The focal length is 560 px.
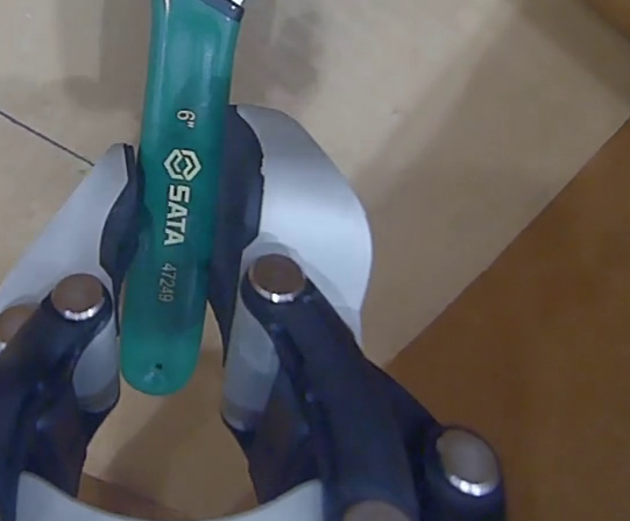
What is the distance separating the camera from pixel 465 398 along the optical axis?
16.8 centimetres

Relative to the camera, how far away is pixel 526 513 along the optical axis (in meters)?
0.140

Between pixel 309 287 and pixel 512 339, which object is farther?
pixel 512 339

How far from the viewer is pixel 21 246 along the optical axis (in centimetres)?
15.4

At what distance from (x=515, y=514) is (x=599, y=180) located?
87 millimetres

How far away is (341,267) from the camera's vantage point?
0.101m

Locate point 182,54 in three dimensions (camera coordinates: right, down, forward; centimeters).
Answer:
(-2.6, -4.0, 10.4)

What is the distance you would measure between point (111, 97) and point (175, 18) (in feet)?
0.147

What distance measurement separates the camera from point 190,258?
0.124 metres

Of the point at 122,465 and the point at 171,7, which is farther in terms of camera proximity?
the point at 122,465

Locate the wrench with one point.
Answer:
(189,145)

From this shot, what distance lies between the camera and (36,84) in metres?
0.130

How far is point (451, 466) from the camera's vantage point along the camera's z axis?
2.97 inches

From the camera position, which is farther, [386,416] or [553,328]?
[553,328]

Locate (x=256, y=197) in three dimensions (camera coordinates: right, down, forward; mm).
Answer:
(-11, -11, 101)

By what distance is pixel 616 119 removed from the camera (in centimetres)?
16.8

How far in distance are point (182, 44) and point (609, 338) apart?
11.5 centimetres

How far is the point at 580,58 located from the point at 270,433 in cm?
13.0
